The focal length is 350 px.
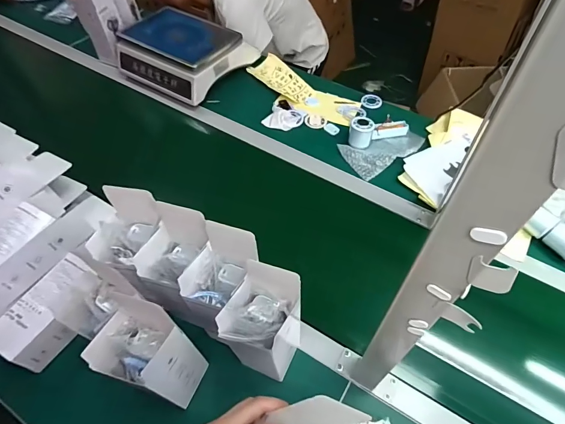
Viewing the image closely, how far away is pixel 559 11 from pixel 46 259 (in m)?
0.702

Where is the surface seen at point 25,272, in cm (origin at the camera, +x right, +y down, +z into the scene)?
(-39.5, 9.4, 59.5)

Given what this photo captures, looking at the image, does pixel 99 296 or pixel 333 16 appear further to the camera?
pixel 333 16

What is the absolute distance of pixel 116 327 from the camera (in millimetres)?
451

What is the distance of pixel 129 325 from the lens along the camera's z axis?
1.521 ft

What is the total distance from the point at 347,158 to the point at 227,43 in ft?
1.470

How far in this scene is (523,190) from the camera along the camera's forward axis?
0.146 m

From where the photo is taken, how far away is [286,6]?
1.295 meters

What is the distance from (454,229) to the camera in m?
0.190

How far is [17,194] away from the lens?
0.619 m

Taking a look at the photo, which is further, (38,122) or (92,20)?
(38,122)

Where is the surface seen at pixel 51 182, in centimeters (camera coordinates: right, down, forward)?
(-41.1, -5.4, 68.6)

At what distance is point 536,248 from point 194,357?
0.686m

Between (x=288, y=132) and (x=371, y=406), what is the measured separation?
0.638m

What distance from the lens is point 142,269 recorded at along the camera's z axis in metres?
0.512

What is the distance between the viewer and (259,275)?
18.11 inches

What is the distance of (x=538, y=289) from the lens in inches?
30.30

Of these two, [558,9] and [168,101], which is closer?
[558,9]

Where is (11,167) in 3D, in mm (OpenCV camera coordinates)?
(-422, -71, 606)

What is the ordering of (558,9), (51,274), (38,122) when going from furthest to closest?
1. (38,122)
2. (51,274)
3. (558,9)

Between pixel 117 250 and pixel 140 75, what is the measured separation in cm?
64.3

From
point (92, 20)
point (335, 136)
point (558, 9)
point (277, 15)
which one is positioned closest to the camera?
point (558, 9)

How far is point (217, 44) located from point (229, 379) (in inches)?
31.04
